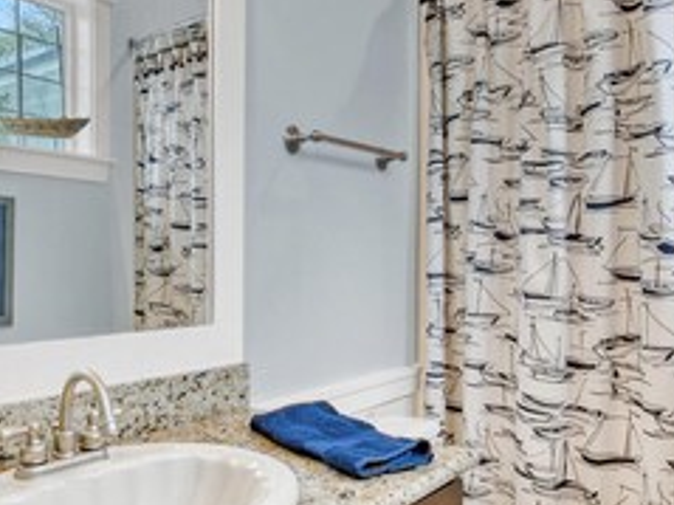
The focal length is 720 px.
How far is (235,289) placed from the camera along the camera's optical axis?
149cm

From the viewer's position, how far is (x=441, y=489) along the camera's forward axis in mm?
1166

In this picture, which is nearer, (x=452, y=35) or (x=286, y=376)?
(x=286, y=376)

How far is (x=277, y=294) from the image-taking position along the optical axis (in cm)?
162

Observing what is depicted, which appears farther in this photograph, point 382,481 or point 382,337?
point 382,337

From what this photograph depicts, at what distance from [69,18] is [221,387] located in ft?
2.44

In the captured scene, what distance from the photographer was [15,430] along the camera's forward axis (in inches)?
40.4

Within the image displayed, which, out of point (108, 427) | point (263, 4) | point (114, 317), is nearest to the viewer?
point (108, 427)

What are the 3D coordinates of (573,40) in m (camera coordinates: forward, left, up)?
(1.97, -0.61, 0.55)

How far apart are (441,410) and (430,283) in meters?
0.37

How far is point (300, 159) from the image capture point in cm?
170

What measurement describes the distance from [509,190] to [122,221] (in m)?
1.18

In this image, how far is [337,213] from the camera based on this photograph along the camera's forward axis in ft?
6.03

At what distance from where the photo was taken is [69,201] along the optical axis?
1.18 meters

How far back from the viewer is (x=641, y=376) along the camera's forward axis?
182cm

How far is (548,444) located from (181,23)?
1414 mm

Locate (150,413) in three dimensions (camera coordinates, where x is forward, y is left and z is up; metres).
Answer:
(1.27, 0.34, -0.29)

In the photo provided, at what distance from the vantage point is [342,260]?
1.86m

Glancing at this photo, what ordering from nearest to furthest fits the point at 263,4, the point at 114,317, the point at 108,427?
the point at 108,427, the point at 114,317, the point at 263,4

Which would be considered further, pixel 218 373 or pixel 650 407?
pixel 650 407

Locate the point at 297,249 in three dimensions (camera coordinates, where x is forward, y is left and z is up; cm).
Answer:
(170, 10, 0)

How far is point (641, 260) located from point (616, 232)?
0.35 ft

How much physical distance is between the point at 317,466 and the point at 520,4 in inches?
57.7
